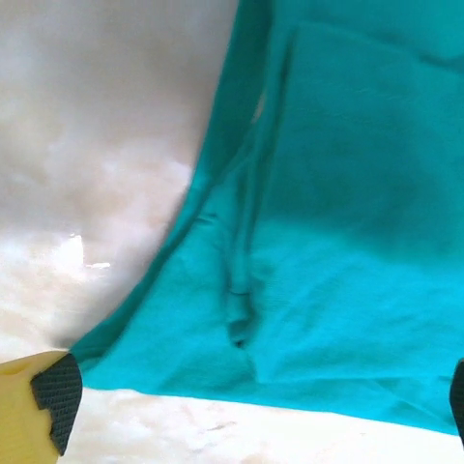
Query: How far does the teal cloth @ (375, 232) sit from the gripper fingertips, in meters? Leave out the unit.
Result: 0.057
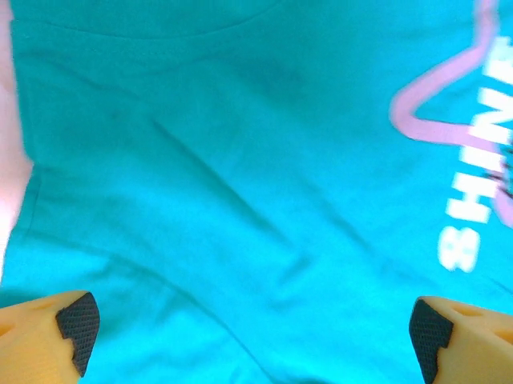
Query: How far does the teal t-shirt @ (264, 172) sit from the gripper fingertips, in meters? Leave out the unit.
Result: 0.072
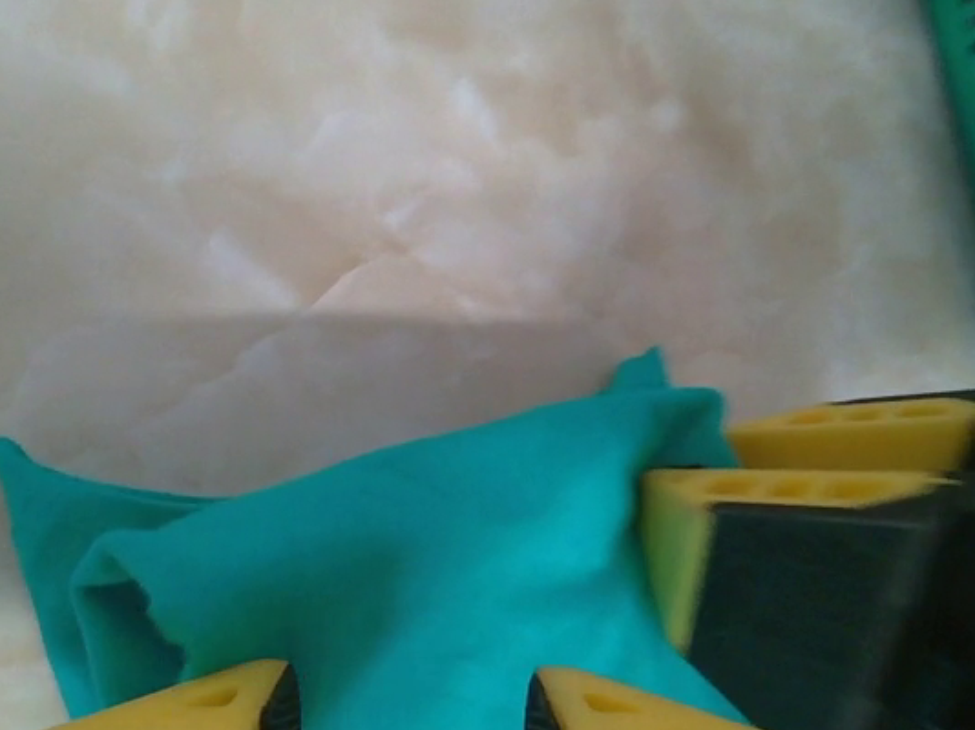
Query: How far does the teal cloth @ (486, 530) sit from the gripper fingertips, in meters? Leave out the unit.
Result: 0.062
